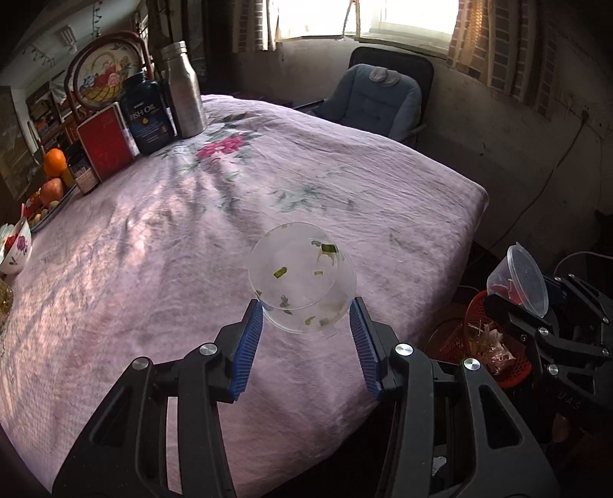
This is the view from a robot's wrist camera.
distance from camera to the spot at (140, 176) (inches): 12.8
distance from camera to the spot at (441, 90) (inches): 27.1
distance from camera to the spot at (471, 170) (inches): 32.1
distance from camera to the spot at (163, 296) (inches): 7.1
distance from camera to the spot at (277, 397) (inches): 4.9
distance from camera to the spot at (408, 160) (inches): 10.9
